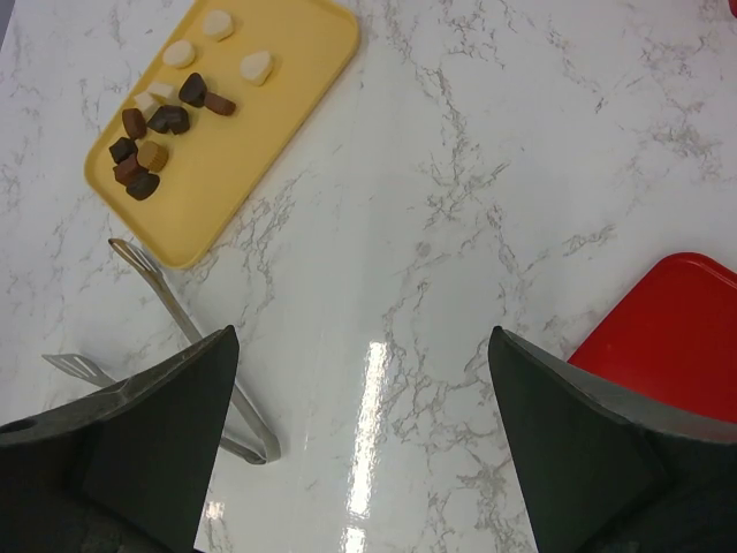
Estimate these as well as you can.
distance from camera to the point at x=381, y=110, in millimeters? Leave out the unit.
408
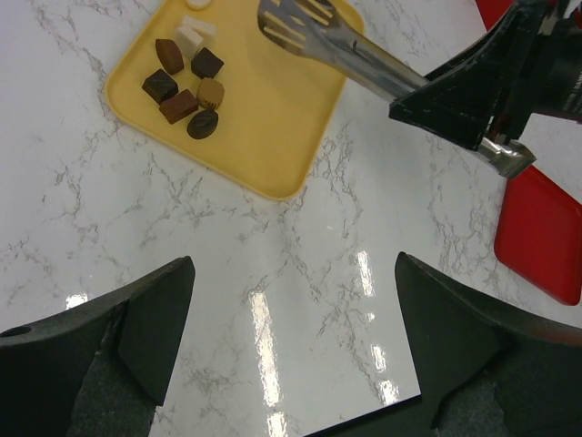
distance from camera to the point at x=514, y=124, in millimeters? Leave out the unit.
247
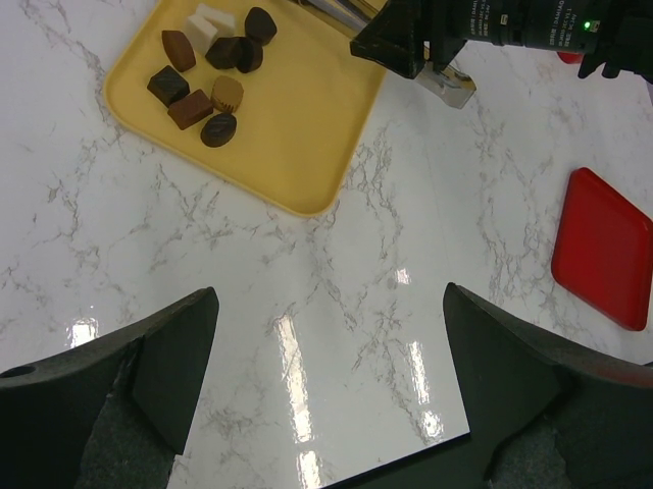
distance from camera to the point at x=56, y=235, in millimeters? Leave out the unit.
301
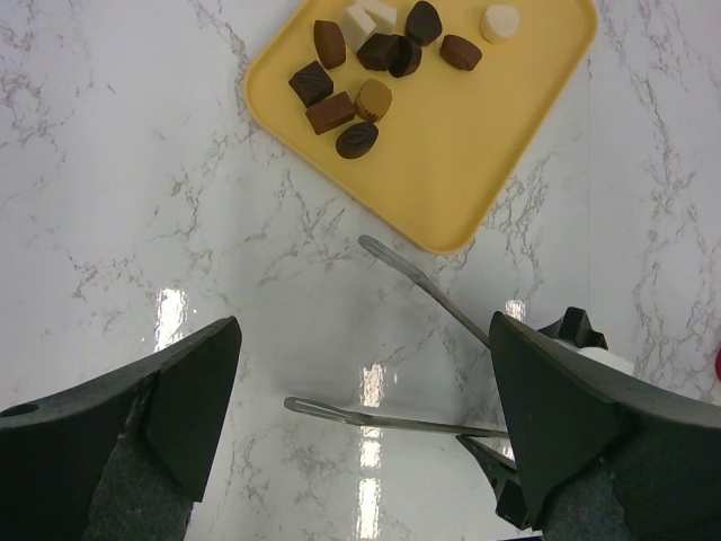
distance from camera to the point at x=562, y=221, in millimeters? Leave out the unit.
413
